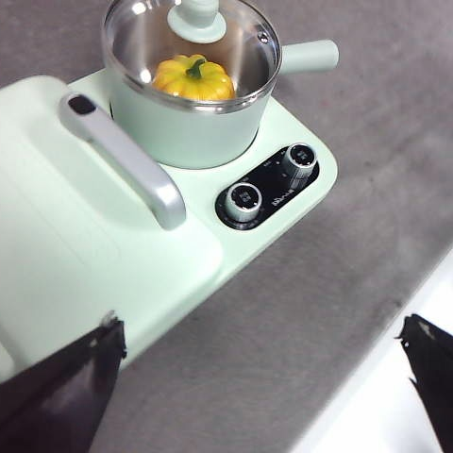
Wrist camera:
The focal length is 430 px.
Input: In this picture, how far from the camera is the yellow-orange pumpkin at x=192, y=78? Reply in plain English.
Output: The camera is 15.1 inches from the yellow-orange pumpkin at x=192, y=78.
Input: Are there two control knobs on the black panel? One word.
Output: Yes
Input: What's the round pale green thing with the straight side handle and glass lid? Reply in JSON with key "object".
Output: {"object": "cooking pot"}
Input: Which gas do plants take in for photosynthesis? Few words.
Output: Carbon dioxide
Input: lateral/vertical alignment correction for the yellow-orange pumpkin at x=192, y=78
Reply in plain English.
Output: 2.6 inches left and 2.4 inches up, then it's aligned.
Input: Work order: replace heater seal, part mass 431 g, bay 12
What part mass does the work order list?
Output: 431 g
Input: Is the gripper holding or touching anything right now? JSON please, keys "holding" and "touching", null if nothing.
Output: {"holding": null, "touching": null}
